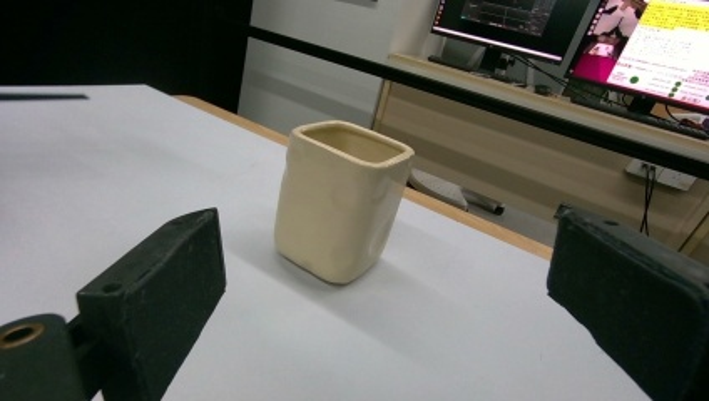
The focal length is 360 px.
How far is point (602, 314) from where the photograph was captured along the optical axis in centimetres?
7.7

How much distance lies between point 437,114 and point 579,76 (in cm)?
62.7

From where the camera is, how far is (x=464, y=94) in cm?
107.8

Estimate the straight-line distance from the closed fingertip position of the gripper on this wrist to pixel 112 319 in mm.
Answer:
74

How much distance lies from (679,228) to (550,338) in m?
1.21

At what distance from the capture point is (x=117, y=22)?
120.4 centimetres

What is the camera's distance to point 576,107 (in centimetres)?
118.5

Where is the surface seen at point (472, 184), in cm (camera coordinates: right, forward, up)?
(46.8, 143.2, 6.1)

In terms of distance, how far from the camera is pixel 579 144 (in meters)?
1.21

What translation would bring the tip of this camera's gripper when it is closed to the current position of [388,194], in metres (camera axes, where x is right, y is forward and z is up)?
(0.017, 0.154, 0.011)

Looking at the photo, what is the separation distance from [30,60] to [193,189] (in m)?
1.11

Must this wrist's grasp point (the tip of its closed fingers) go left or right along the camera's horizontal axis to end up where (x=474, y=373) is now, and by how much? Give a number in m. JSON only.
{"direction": "right", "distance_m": 0.070}

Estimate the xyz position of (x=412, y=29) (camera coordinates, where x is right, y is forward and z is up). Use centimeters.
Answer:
(24.9, 154.1, 72.8)

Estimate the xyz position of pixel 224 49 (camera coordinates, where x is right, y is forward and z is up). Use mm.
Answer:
(-545, 1531, 639)

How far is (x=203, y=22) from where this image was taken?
1.40 meters

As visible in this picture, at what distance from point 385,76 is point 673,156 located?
0.80 meters

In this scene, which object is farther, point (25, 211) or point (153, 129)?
point (153, 129)

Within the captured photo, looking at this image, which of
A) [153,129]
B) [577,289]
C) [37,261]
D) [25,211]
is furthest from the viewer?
[153,129]

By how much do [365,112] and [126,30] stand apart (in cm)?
91.0

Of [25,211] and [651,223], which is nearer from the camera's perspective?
[25,211]

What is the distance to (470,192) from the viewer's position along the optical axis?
2.06 meters

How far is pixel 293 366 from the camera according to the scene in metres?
0.21

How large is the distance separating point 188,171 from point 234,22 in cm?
125.3

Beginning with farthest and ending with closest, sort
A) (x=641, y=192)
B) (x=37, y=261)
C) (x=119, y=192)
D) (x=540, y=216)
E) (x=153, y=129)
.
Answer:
(x=540, y=216) → (x=641, y=192) → (x=153, y=129) → (x=119, y=192) → (x=37, y=261)

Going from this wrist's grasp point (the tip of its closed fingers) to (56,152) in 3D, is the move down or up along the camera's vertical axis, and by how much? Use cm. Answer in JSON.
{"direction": "up", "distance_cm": 5.5}

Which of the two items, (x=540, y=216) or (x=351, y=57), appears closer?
(x=351, y=57)

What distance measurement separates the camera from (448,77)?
52.08 inches
